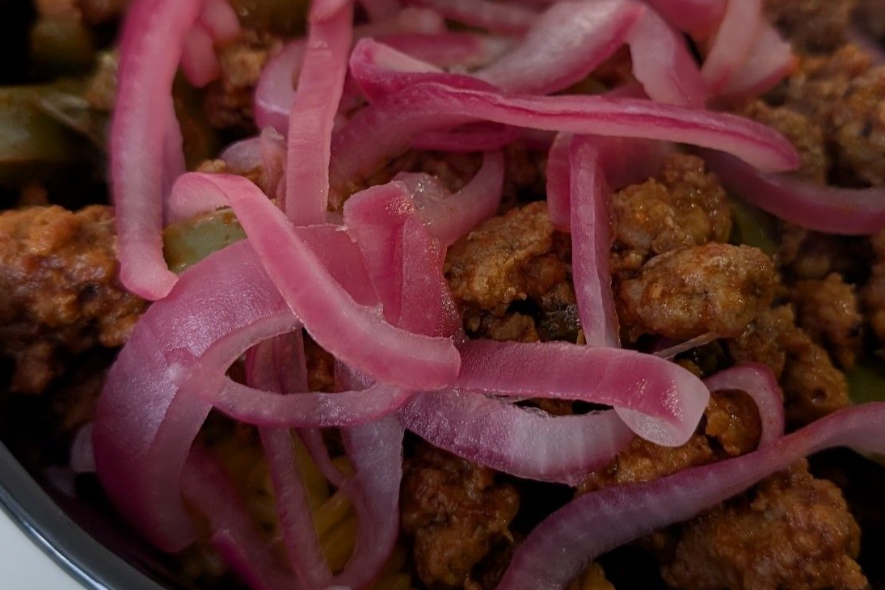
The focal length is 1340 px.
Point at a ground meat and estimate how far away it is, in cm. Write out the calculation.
Position in the image: (772, 549)
Edges: (662, 570), (857, 531)
Apparent span = √((857 − 662)² + (570 − 531)²) = 199 px
True span ≈ 2.3 cm
Depth = focal length × true span ÷ apparent span = 1340 × 2.3 ÷ 199 = 15.5 cm
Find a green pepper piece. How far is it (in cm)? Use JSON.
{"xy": [4, 135], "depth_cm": 17.2}
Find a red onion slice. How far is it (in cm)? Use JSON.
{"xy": [699, 495], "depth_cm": 15.4}
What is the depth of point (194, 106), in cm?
18.6
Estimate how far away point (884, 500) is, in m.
0.17
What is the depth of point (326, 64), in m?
0.17
